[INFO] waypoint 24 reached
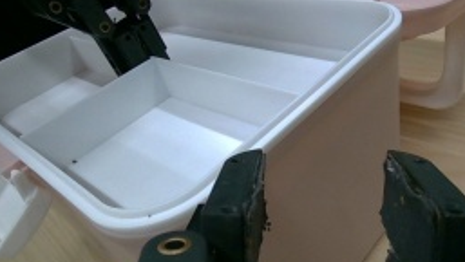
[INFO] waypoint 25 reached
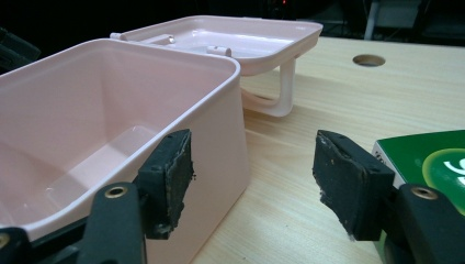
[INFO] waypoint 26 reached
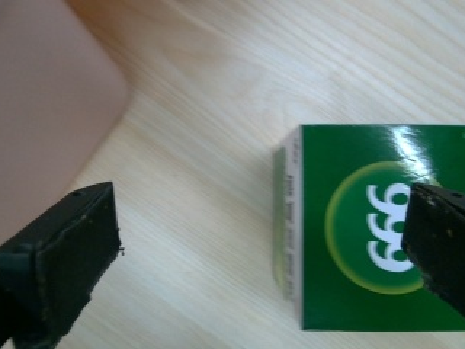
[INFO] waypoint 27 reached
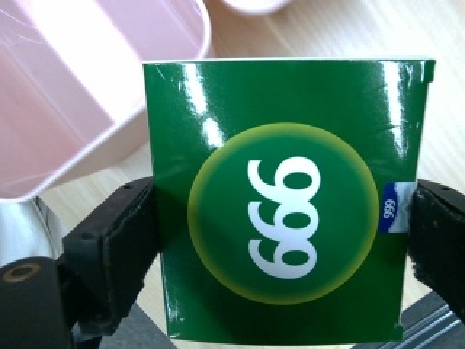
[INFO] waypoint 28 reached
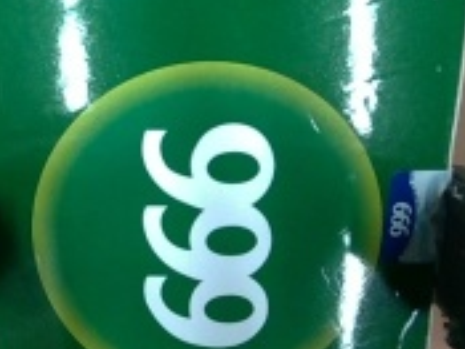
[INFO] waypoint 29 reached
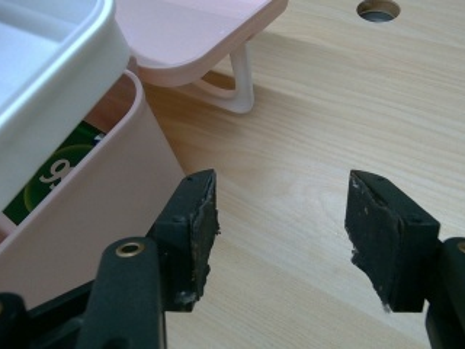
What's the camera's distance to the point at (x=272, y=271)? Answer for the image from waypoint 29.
around 229 mm
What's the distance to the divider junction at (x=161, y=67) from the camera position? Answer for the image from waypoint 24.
around 217 mm
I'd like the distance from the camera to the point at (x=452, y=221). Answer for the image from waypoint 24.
around 63 mm
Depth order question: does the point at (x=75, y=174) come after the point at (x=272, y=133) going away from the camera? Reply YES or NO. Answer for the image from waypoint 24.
YES
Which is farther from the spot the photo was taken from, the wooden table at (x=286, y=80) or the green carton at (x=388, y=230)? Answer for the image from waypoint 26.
the wooden table
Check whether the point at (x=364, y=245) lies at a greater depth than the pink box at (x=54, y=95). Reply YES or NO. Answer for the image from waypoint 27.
NO
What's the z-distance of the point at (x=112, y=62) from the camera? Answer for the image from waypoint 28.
around 80 mm
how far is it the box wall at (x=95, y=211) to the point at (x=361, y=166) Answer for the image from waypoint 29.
around 203 mm
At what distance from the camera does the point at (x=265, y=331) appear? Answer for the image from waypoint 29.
around 209 mm
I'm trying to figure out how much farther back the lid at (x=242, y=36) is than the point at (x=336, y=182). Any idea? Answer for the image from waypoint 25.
around 260 mm
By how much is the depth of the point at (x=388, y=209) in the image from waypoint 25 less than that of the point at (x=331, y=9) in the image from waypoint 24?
138 mm
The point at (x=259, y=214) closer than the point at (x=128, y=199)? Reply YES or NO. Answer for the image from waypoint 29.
NO
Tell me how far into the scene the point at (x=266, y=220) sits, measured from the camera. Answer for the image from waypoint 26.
around 206 mm
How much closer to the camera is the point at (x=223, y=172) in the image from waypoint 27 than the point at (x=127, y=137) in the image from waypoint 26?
122 mm
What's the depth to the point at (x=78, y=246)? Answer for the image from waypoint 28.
around 86 mm
